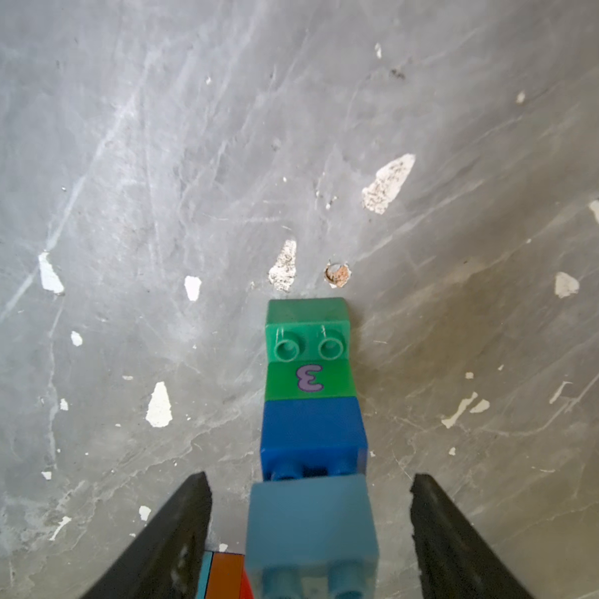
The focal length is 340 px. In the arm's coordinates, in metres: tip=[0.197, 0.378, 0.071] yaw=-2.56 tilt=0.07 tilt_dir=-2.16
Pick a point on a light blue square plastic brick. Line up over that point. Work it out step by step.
Light blue square plastic brick: at (309, 523)
Spot straight below the gripper: (305, 493)
Gap right in the picture ≈ 0.000 m
Gap up in the picture ≈ 0.000 m
Picture right, in the arm's axes = (cos(yaw), sin(yaw)) = (cos(-2.56), sin(-2.56)) = (-0.836, -0.549)
Picture up, in the arm's axes = (-sin(yaw), cos(yaw)) = (0.549, -0.836)
Move = gap right × picture right + gap up × picture up = 0.000 × (-0.836, -0.549) + 0.000 × (0.549, -0.836) = (0.000, 0.000) m
Target = tip + move = (0.197, 0.378) + (0.000, 0.000) = (0.197, 0.378) m
Distance to move = √(0.000² + 0.000²) = 0.000 m
Lined up before the move (within 0.02 m)? 0.000 < 0.02, so yes
